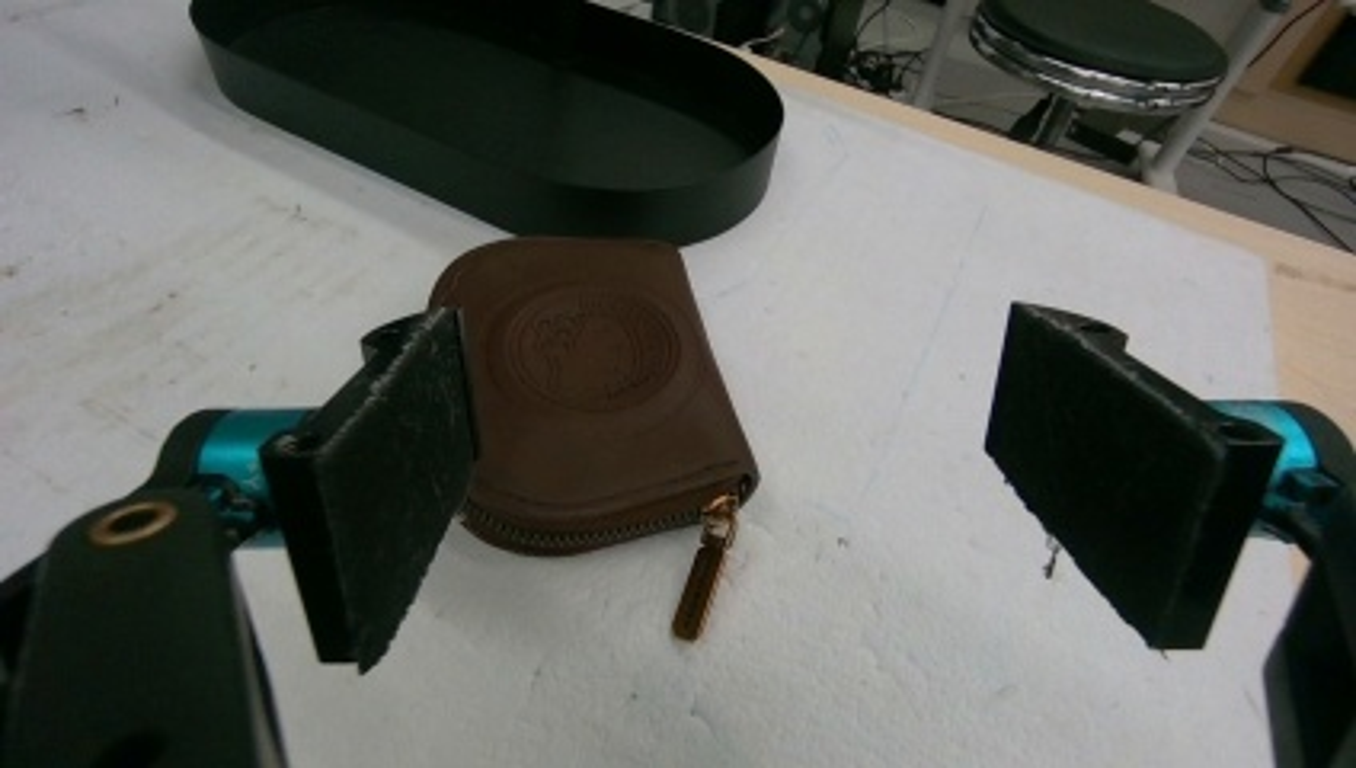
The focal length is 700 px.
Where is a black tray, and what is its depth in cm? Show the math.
Pixel: (548, 110)
Opposite edges: (229, 97), (778, 130)
Apparent size = sqrt((778 - 229)^2 + (130 - 97)^2) = 550 px
True size: about 25.0 cm
Distance from the camera = focal length * true size / apparent size = 700 * 25.0 / 550 = 31.8 cm
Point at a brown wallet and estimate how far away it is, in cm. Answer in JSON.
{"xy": [615, 456], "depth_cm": 17.7}
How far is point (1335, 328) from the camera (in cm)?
31.8
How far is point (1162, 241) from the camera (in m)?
0.321
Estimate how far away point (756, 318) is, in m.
0.256
